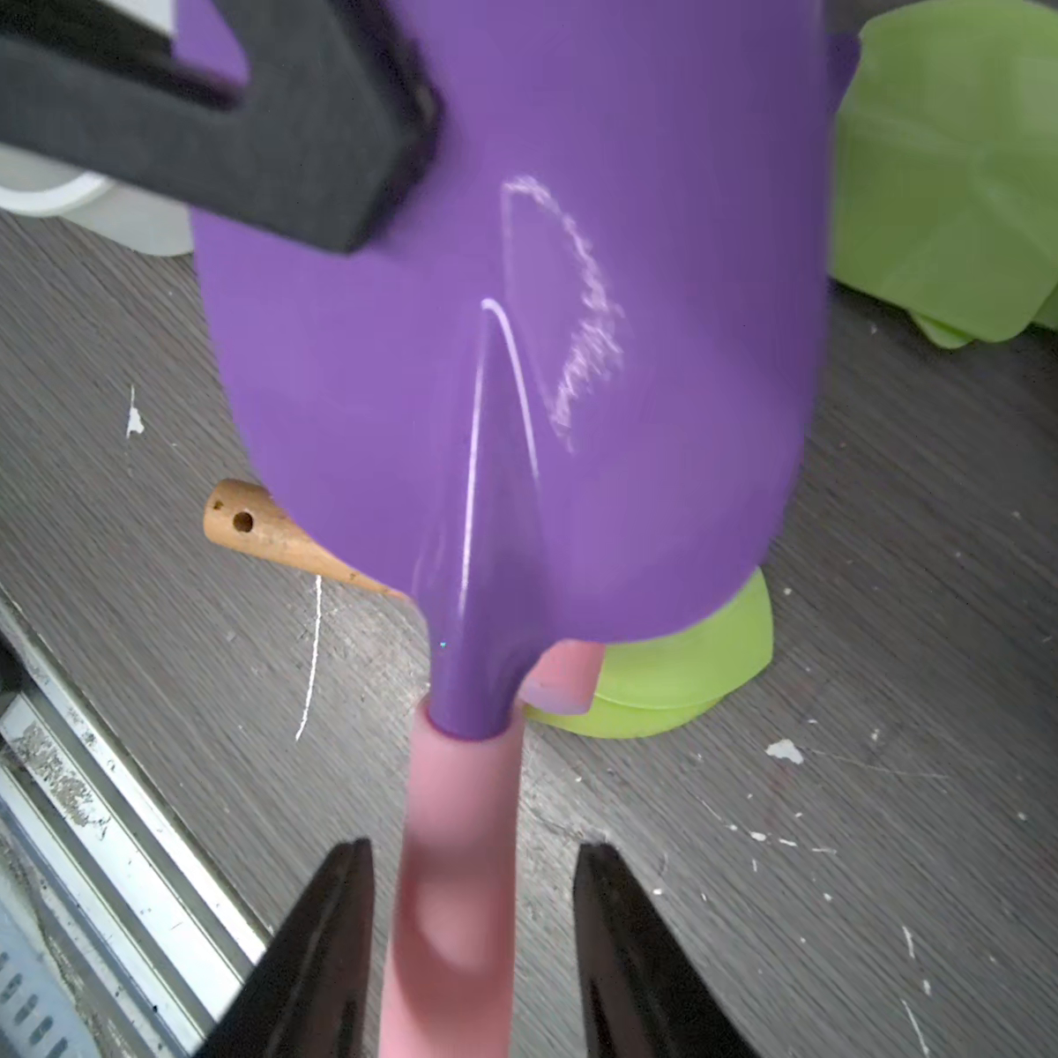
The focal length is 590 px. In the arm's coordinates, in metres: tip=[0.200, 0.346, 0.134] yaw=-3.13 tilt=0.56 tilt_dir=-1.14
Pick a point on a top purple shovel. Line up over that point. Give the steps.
Top purple shovel: pixel (524, 391)
Going straight down, the gripper lands at: (490, 871)
Error right in the image ≈ 0.011 m
Error up in the image ≈ 0.065 m
Image right, in the arm's axes = (cos(yaw), sin(yaw)) = (cos(-3.13), sin(-3.13)) = (-1.000, -0.012)
Image up, in the arm's axes = (-sin(yaw), cos(yaw)) = (0.012, -1.000)
Move = error right · image right + error up · image up = 0.011 · (-1.000, -0.012) + 0.065 · (0.012, -1.000) = (-0.010, -0.065) m
Target = tip + move = (0.200, 0.346) + (-0.010, -0.065) = (0.190, 0.281) m
Length of the move = √((-0.010)² + (-0.065)²) = 0.066 m
Lined up already (within 0.02 m)? 0.066 ≥ 0.02, so no
